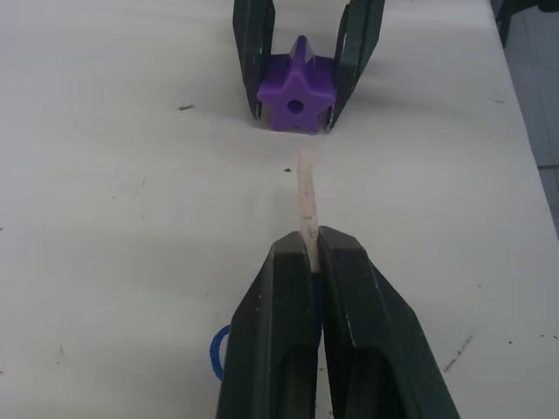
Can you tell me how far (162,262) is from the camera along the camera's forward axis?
11.9 centimetres

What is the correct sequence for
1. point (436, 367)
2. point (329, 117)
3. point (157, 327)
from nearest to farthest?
point (436, 367), point (157, 327), point (329, 117)

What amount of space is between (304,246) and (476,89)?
0.475 feet

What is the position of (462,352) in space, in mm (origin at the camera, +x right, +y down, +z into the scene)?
(56, 44, 104)

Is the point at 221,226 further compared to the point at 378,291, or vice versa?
the point at 221,226

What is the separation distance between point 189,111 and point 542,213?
0.15m

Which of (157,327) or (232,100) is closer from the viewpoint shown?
(157,327)

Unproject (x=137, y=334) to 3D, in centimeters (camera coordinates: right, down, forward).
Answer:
(-4.4, 3.9, 10.7)

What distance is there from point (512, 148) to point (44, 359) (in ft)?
0.64

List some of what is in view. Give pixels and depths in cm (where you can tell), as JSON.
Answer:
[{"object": "lace", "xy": [215, 353]}, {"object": "purple block", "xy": [296, 97], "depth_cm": 13.9}]

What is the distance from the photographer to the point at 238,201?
13.4 cm

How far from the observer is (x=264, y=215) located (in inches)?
5.13

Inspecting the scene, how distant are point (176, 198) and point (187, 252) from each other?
0.080ft

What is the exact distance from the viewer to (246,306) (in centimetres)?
6.9

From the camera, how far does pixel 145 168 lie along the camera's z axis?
0.464ft

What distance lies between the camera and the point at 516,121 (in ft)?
0.52

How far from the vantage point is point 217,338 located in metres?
0.10

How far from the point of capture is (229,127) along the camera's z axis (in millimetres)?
158
